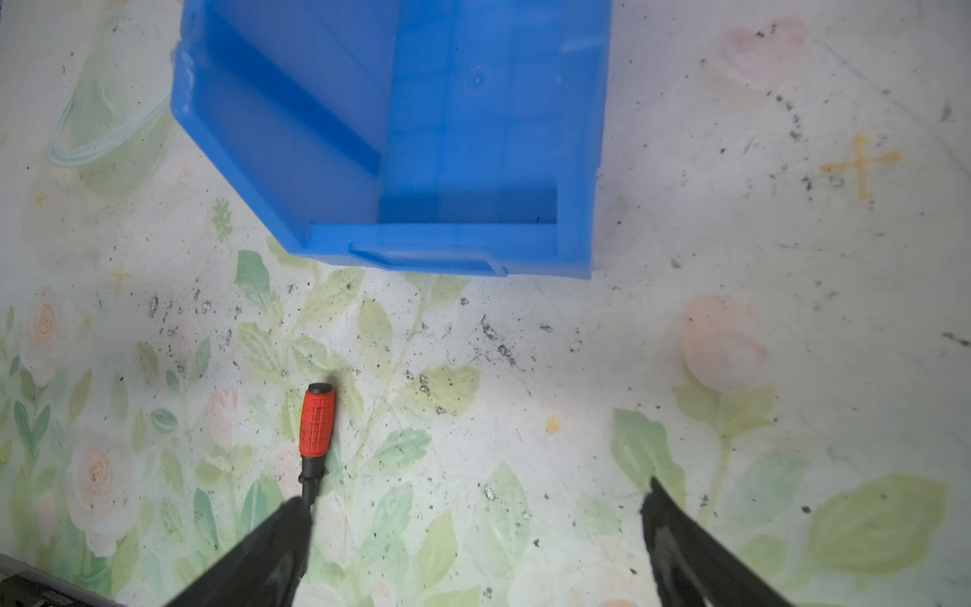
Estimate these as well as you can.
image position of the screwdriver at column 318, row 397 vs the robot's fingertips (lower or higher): Higher
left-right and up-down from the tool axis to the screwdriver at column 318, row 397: 3.8 inches left, 2.0 inches down
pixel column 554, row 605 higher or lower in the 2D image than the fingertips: Lower
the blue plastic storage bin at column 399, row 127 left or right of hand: Left
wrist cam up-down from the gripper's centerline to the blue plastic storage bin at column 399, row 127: 3.6 inches up
